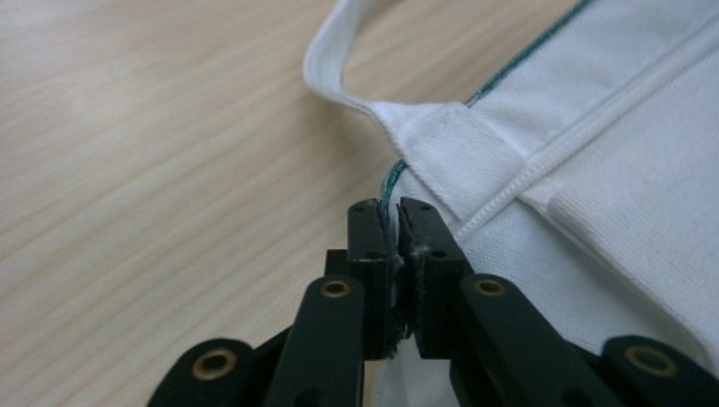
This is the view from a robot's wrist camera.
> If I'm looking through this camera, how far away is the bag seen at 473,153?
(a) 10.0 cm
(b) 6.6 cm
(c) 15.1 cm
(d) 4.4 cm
(c)
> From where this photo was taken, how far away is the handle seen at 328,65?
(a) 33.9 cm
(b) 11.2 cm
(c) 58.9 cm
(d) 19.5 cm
(d)
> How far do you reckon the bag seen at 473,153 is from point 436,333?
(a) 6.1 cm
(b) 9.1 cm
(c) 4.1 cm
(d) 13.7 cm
(b)
